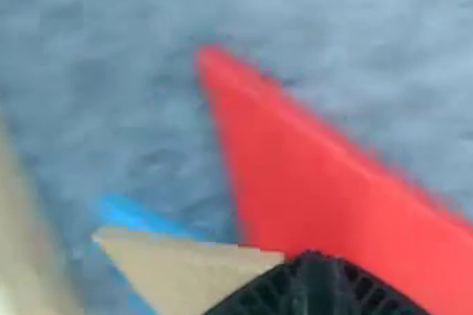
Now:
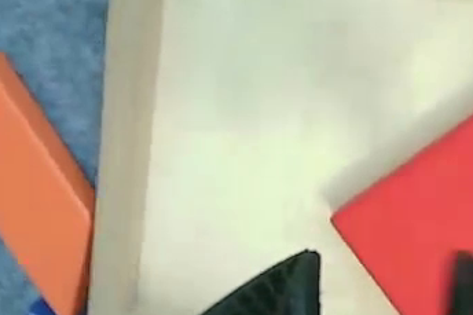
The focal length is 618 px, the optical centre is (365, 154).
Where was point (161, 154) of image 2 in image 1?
out of view
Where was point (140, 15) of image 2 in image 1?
out of view
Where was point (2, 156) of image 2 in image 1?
out of view
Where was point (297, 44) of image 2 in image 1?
out of view
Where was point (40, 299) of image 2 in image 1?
out of view
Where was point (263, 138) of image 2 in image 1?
out of view
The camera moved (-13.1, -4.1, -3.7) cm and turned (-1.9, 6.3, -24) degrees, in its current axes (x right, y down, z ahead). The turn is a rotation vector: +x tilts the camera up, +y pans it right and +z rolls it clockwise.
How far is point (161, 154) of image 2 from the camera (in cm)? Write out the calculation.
Same point in image 1: out of view, so can't triangulate
Estimated depth ≈ 15.8 cm
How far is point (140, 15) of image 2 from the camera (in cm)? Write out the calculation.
Same point in image 1: out of view, so can't triangulate
Estimated depth ≈ 14.6 cm
